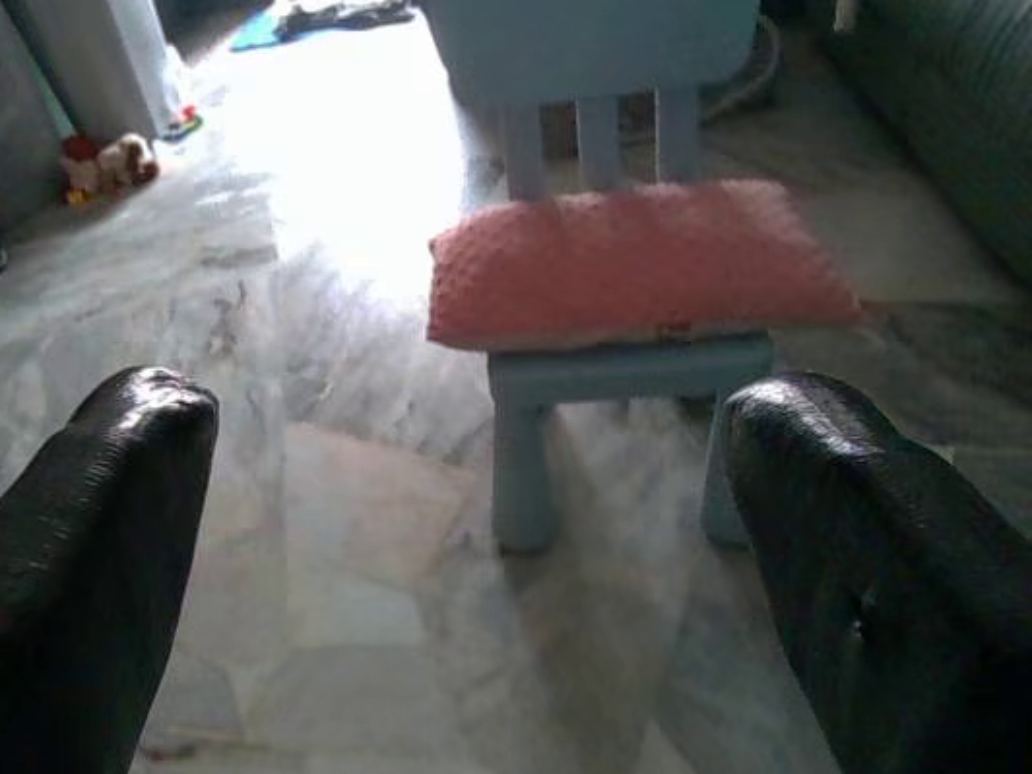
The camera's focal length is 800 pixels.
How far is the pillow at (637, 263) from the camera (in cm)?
80.8
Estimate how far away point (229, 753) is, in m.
0.863
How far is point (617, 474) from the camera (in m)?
1.051
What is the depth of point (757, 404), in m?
0.099
